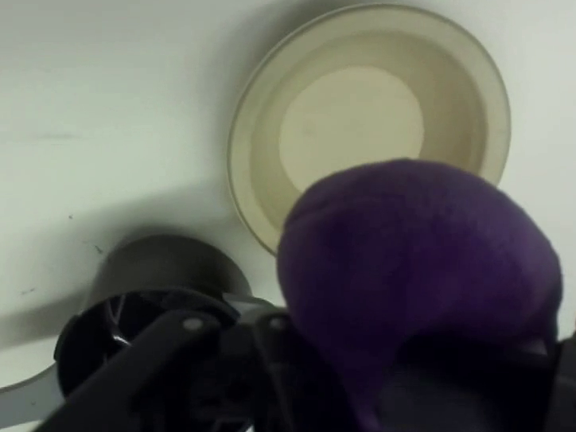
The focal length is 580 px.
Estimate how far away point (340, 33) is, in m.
0.301
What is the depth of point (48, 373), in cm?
37.3
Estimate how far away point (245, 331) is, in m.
0.126
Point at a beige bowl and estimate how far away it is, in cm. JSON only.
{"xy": [375, 88], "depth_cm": 34.5}
